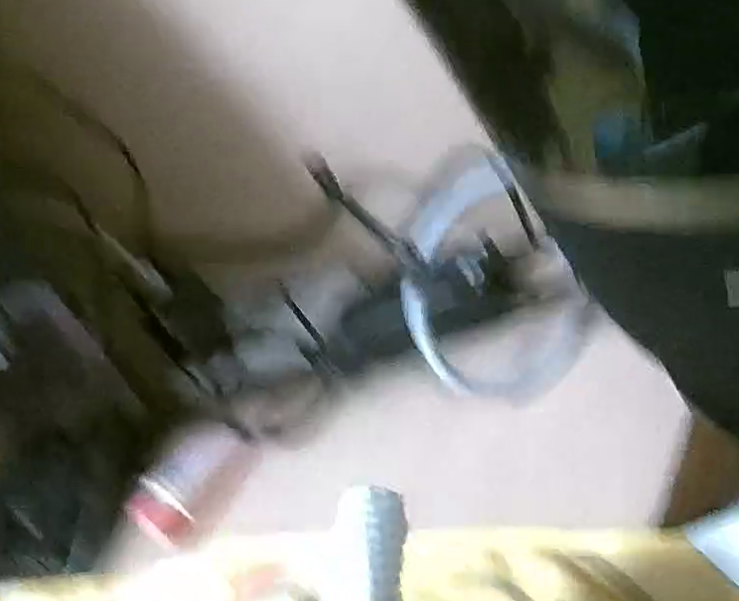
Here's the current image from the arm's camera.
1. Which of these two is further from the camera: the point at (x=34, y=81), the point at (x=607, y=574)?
point at (x=34, y=81)
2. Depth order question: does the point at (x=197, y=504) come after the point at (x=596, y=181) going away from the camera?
yes
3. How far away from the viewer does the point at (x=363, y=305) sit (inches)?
17.8
